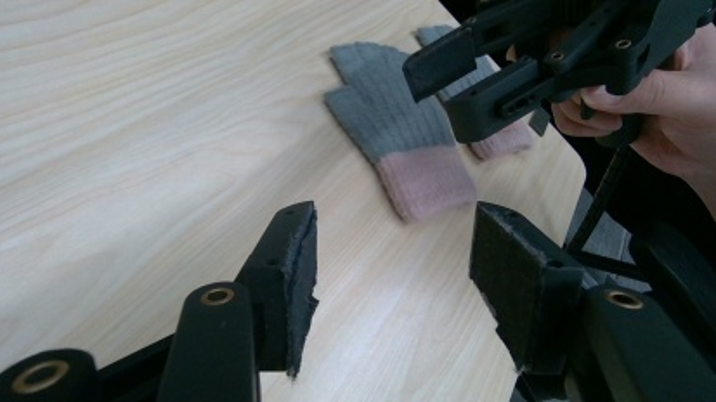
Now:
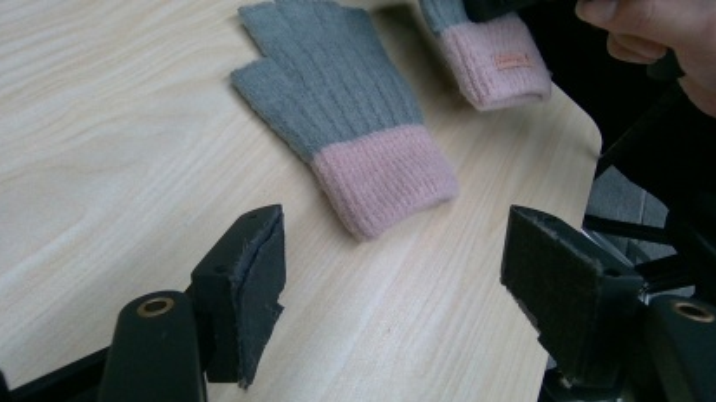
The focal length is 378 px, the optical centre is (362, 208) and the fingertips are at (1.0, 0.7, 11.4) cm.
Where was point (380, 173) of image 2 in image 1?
[425, 177]
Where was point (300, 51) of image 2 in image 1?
[371, 82]
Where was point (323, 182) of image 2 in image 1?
[385, 179]
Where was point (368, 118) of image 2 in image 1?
[417, 137]
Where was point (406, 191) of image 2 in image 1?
[443, 191]
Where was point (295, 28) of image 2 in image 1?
[368, 65]
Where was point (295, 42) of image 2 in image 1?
[368, 75]
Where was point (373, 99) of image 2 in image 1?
[420, 124]
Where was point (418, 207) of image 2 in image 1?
[450, 204]
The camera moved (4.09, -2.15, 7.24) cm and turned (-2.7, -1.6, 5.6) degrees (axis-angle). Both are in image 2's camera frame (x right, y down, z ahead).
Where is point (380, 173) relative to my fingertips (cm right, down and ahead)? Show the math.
Same point in image 1: (425, 177)
Lens distortion: small
Corrected for the turn = (425, 177) rotated by (2.7, 1.6, -5.6) degrees = (432, 152)
Shift in x = 432 - 380 = 52 px
Pixels from centre = 432 - 362 = 70 px
Depth = (focal length × move right - pixels from centre × move ahead) / shift = (378 × 4.09 - 70 × 7.24) / 52 = (1546.02 - 506.8) / 52 = 1039.22 / 52 = 20.0 cm
Right of the camera = (x - centre x) × depth / focal length = (380 - 362) × 20.0 / 378 = 1.0 cm
Down from the camera = (y - centre y) × depth / focal length = (173 - 208) × 20.0 / 378 = -1.9 cm
Offset = (right, down, depth) - fingertips = (1.0, -1.9, 20.0) - (1.0, 0.7, 11.4) = (0.0, -2.6, 8.6) cm
Is that point where the fingertips would close? no
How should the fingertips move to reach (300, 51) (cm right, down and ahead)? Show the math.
Same point in image 1: (371, 82)
Lens distortion: small
Corrected for the turn = (371, 82) rotated by (2.7, 1.6, -5.6) degrees = (368, 61)
Shift in x = 368 - 300 = 68 px
Pixels from centre = 368 - 362 = 6 px
Depth = (focal length × move right - pixels from centre × move ahead) / shift = (378 × 4.09 - 6 × 7.24) / 68 = (1546.02 - 43.44) / 68 = 1502.58 / 68 = 22.1 cm
Right of the camera = (x - centre x) × depth / focal length = (300 - 362) × 22.1 / 378 = -3.6 cm
Down from the camera = (y - centre y) × depth / focal length = (51 - 208) × 22.1 / 378 = -9.2 cm
Offset = (right, down, depth) - fingertips = (-3.6, -9.2, 22.1) - (1.0, 0.7, 11.4) = (-4.6, -9.9, 10.7) cm
Is that point where the fingertips would close? no
